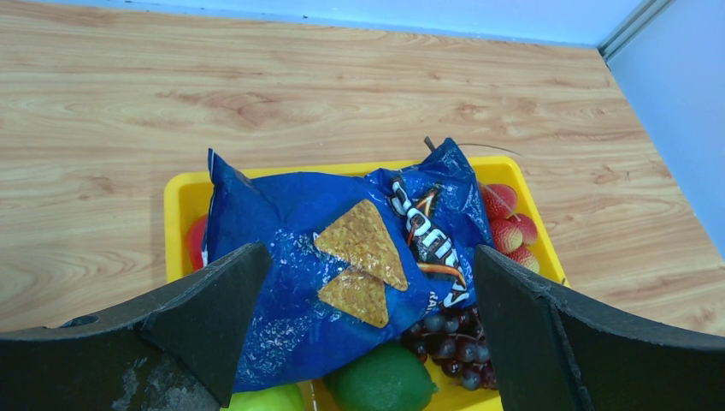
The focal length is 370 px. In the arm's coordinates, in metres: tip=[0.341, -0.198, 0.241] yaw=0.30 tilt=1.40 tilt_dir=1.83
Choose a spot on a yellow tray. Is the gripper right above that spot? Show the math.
Yellow tray: pixel (187, 193)
Going straight down, the gripper lands at: (318, 317)
Gap right in the image: about -0.115 m
Gap up in the image: about 0.107 m
Image right, in the arm's axes = (cos(yaw), sin(yaw)) = (cos(0.30), sin(0.30)) = (0.955, 0.296)
Image up, in the arm's axes = (-sin(yaw), cos(yaw)) = (-0.296, 0.955)
Move = gap right * image right + gap up * image up = -0.115 * (0.955, 0.296) + 0.107 * (-0.296, 0.955) = (-0.141, 0.068) m
Target = tip + move = (0.341, -0.198) + (-0.141, 0.068) = (0.200, -0.130) m
Length of the move = sqrt((-0.141)^2 + 0.068^2) = 0.157 m
Lined up (within 0.02 m)? 0.157 >= 0.02, so no
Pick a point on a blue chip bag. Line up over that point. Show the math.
Blue chip bag: pixel (275, 210)
Going straight down, the gripper lands at: (318, 317)
Gap right in the image: about -0.039 m
Gap up in the image: about 0.070 m
Image right, in the arm's axes = (cos(yaw), sin(yaw)) = (cos(0.30), sin(0.30)) = (0.955, 0.296)
Image up, in the arm's axes = (-sin(yaw), cos(yaw)) = (-0.296, 0.955)
Move = gap right * image right + gap up * image up = -0.039 * (0.955, 0.296) + 0.070 * (-0.296, 0.955) = (-0.058, 0.055) m
Target = tip + move = (0.341, -0.198) + (-0.058, 0.055) = (0.283, -0.143) m
Length of the move = sqrt((-0.058)^2 + 0.055^2) = 0.080 m
Lined up before moving (within 0.02 m)? 0.080 >= 0.02, so no
